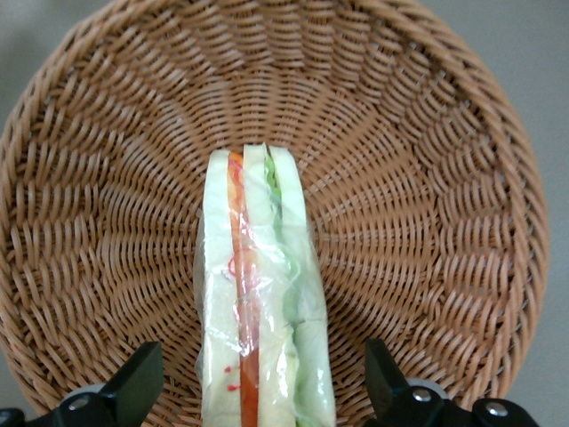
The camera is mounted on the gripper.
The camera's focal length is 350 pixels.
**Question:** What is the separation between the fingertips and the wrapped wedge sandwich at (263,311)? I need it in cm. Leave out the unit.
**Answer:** 3.9

